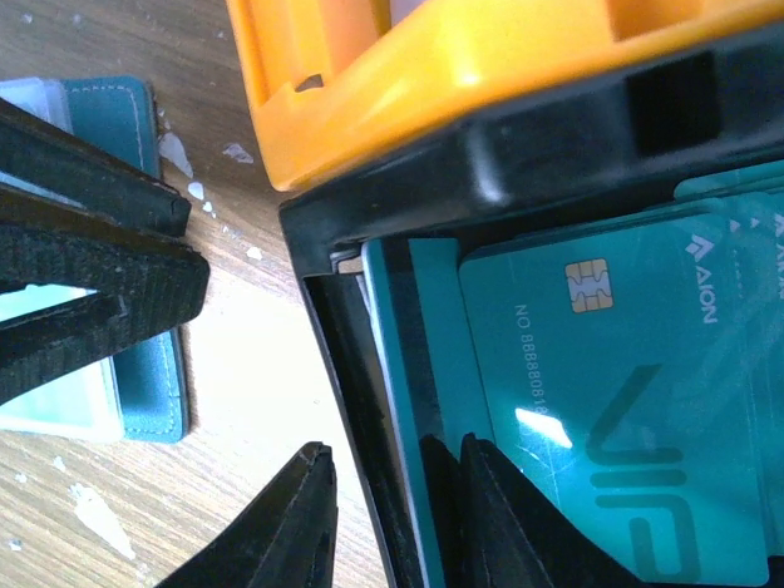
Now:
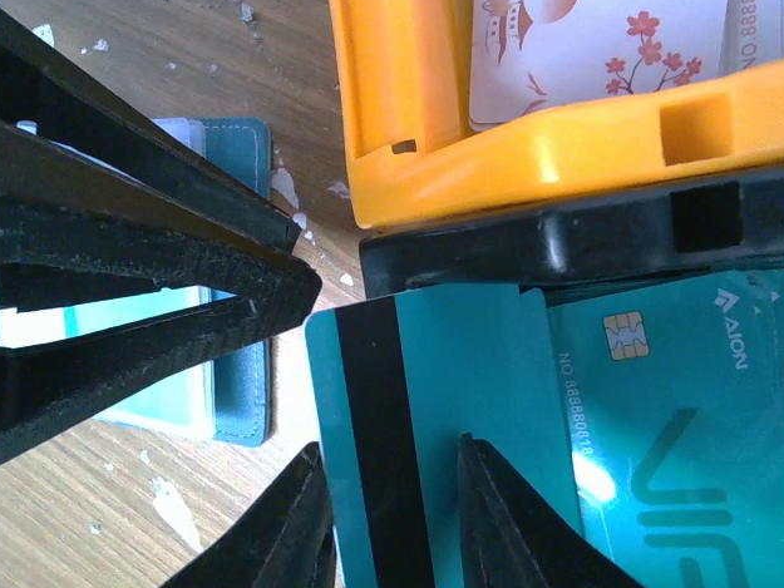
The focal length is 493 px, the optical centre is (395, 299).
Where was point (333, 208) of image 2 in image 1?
[230, 174]
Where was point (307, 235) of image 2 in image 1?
[206, 206]
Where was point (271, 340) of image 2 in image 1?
[180, 327]
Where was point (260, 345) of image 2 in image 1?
[166, 334]
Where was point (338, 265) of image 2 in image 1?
[243, 237]
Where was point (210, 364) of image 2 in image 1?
[108, 361]
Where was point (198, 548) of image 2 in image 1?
[130, 554]
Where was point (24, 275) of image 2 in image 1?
out of view
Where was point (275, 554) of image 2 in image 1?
on the gripper
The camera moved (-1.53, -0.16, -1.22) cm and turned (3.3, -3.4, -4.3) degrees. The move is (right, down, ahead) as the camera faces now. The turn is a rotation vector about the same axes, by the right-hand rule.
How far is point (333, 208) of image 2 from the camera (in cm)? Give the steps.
Same point in image 1: (230, 174)
Lens distortion: small
With the camera's turn undone = (230, 174) rotated by (-3.3, 3.4, 4.3) degrees = (272, 195)
Disparity in x = 272 - 333 = -61 px
Pixels from centre = 272 - 395 = -123 px
Depth = (focal length * move right - pixels from centre * move ahead) / disparity = (493 * (-1.53) - (-123) * (-1.22)) / (-61) = (-754.29 - 150.06) / (-61) = -904.35 / (-61) = 14.8 cm
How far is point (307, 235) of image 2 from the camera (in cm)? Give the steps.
Same point in image 1: (206, 206)
Lens distortion: small
With the camera's turn undone = (206, 206) rotated by (-3.3, 3.4, 4.3) degrees = (247, 224)
Disparity in x = 247 - 307 = -60 px
Pixels from centre = 247 - 395 = -148 px
Depth = (focal length * move right - pixels from centre * move ahead) / disparity = (493 * (-1.53) - (-148) * (-1.22)) / (-60) = (-754.29 - 180.56) / (-60) = -934.85 / (-60) = 15.6 cm
